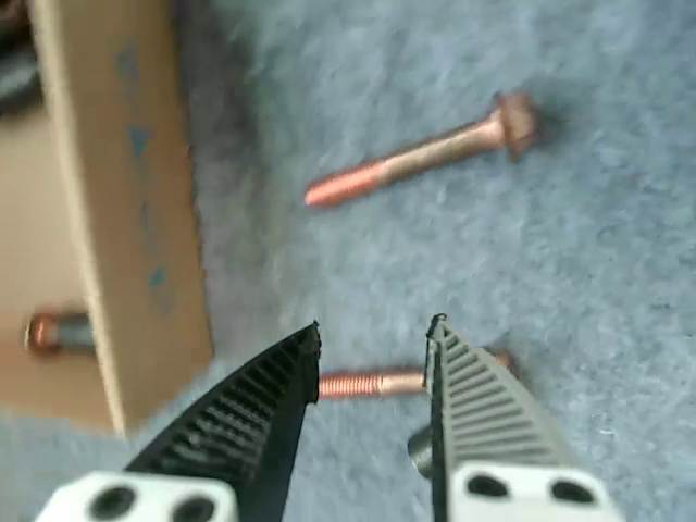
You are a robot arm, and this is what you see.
Say how far the point at (61, 46) is from the point at (99, 171). Give it in cm. Answer: It's about 3.4 cm.
Work out how far the point at (402, 474) is from the point at (114, 302). Give it in cm. Answer: Close to 12.6 cm.
How far off is the point at (235, 19) from whoever took this picture, in cm? Answer: It's roughly 16.4 cm from the lens.
Need depth of the point at (99, 171) from the camera. Give it in cm. Answer: 14.3 cm from the camera.
Depth to the point at (402, 505), please. Give it in cm. Answer: The camera is 20.0 cm from the point at (402, 505).
Guess how far the point at (402, 474) is from the lens. Give it in cm. Answer: Estimated at 19.6 cm.
